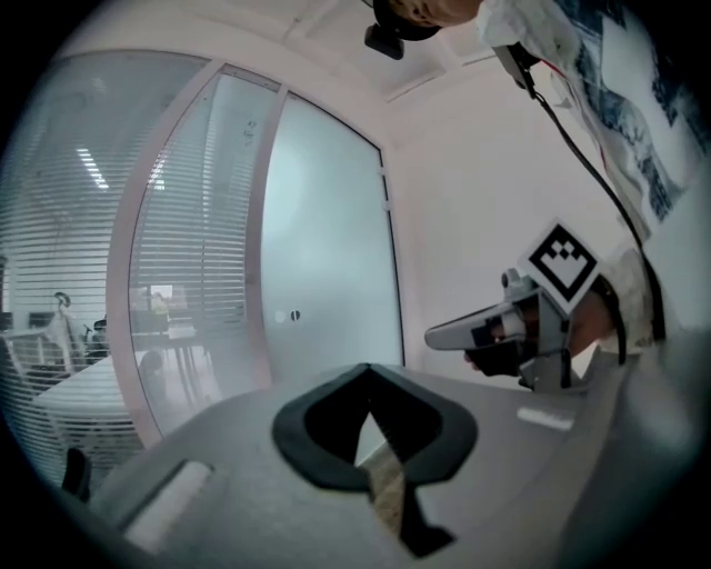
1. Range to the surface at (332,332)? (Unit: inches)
28.1 inches
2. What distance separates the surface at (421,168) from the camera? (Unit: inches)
47.7 inches
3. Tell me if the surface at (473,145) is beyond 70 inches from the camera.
no
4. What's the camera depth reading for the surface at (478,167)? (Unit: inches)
35.5 inches
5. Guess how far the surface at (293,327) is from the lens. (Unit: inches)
23.4 inches
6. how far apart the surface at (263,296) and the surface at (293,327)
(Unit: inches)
6.4 inches
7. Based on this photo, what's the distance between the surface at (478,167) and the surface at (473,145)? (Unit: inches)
8.3 inches
